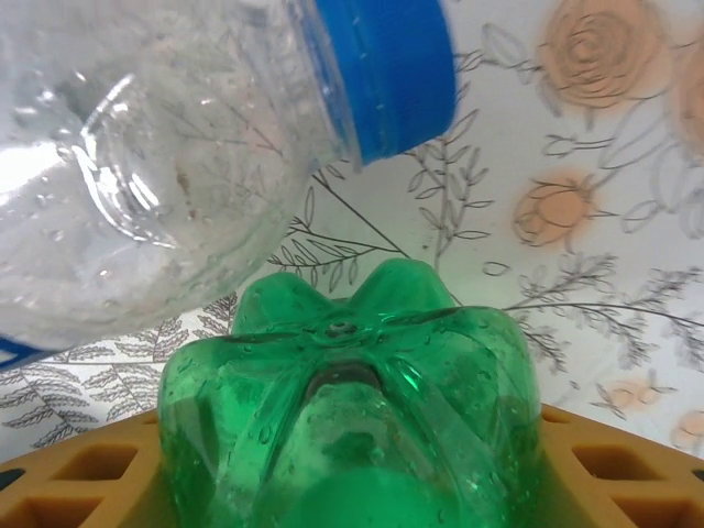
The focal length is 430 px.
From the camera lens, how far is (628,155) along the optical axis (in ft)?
0.36

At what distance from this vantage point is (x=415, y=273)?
86 mm

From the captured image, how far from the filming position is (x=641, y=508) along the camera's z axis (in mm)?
58

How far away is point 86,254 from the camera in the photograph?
0.190ft

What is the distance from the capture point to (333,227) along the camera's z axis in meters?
0.11

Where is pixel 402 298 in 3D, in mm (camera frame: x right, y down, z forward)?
(9, 7, 81)

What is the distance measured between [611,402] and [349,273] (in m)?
0.09

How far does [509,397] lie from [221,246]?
0.05 meters

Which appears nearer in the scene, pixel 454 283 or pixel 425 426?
pixel 425 426

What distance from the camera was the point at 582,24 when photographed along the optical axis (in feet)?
0.32

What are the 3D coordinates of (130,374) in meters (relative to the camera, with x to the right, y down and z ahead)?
(-0.062, 0.031, 0.120)

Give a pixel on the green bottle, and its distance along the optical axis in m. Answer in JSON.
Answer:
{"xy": [350, 418], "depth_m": 0.055}

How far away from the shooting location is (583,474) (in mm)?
62

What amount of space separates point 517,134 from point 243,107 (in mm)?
72

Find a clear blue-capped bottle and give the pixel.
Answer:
(144, 165)

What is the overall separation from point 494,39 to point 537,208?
42 mm

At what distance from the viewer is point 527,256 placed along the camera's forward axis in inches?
4.59

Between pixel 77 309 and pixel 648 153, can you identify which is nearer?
pixel 77 309
